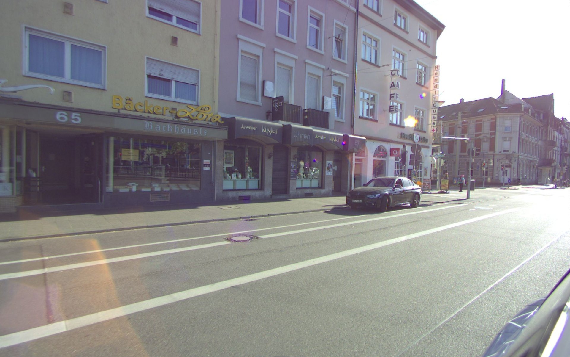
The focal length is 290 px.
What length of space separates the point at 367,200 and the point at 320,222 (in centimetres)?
382

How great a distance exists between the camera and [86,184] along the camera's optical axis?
11.9 metres

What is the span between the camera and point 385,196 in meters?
12.3

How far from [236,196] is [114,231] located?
22.7ft

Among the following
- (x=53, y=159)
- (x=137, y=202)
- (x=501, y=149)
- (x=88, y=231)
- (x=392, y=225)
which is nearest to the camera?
(x=88, y=231)

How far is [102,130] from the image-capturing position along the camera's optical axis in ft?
34.3

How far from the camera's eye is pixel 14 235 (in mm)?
6584

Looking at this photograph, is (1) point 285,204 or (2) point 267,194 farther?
(2) point 267,194

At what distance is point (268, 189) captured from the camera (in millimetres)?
15305

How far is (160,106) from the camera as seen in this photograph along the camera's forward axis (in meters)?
10.3

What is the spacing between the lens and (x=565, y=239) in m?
7.02

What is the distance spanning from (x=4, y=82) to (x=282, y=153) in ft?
36.6

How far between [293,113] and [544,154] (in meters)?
66.5

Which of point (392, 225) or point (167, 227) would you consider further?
point (392, 225)

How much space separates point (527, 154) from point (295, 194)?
167 ft

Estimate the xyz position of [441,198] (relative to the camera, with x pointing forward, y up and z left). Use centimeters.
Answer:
(1802, -135, -982)

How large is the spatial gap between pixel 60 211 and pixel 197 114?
5.42 m

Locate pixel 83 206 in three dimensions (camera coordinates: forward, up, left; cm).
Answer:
(1017, -106, 682)

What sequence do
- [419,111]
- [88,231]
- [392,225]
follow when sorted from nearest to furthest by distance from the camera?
[88,231] → [392,225] → [419,111]

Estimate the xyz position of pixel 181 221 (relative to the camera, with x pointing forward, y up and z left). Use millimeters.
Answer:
(8827, -1326, 2994)

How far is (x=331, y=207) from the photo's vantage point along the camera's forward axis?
1319 centimetres

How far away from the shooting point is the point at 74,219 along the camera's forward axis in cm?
840

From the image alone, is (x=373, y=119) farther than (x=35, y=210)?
Yes
